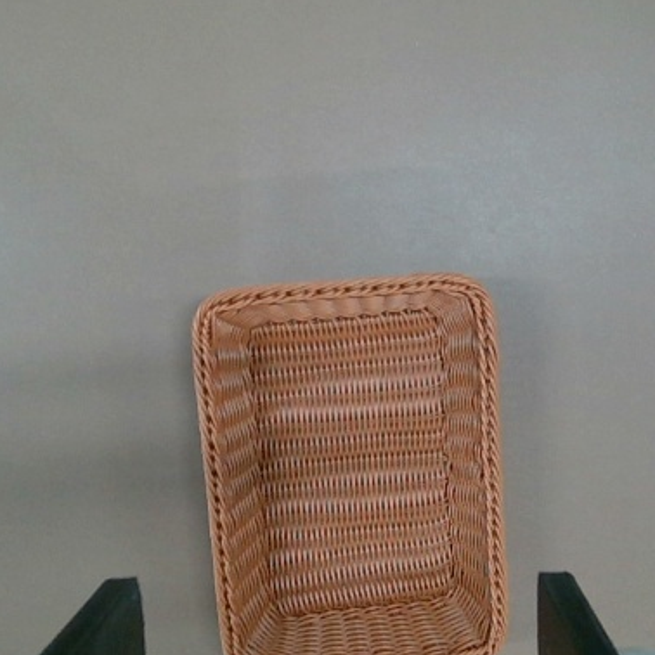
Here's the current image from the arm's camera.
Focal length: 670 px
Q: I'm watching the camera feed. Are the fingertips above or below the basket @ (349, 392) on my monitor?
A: Below.
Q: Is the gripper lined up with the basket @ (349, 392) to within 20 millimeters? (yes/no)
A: No.
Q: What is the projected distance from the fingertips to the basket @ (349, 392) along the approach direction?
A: 43.9 centimeters.
